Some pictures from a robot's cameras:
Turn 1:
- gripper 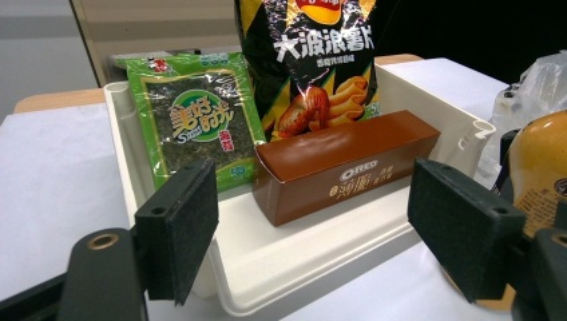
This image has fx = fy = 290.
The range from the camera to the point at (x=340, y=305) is 20cm.
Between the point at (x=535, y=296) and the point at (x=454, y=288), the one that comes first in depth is the point at (x=535, y=296).
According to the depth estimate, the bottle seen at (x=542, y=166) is 16cm from the camera.
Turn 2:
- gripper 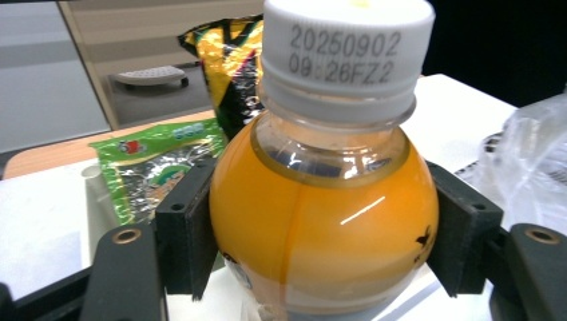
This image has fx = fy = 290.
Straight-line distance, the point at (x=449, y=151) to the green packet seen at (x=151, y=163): 40cm.
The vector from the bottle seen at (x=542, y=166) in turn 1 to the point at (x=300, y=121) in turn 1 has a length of 17cm.
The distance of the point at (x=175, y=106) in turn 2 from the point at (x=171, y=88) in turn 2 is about 23cm.
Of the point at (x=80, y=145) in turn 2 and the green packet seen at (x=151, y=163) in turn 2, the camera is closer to the green packet seen at (x=151, y=163) in turn 2.
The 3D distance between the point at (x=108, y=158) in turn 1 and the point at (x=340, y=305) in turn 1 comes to 26cm.
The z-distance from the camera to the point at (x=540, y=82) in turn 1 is 27cm.
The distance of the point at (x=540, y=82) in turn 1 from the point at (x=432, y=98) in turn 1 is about 9cm.
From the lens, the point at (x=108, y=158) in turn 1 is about 29cm away.
